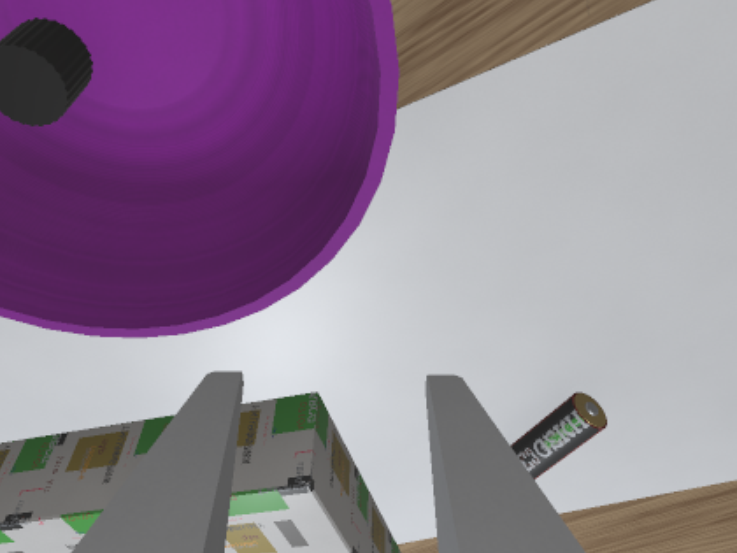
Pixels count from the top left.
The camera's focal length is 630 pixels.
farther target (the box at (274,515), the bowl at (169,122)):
box
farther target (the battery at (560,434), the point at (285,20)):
battery at (560,434)
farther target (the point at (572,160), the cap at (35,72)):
point at (572,160)
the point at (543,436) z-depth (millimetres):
225
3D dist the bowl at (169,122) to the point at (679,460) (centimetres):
22.3
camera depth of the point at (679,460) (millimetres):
250
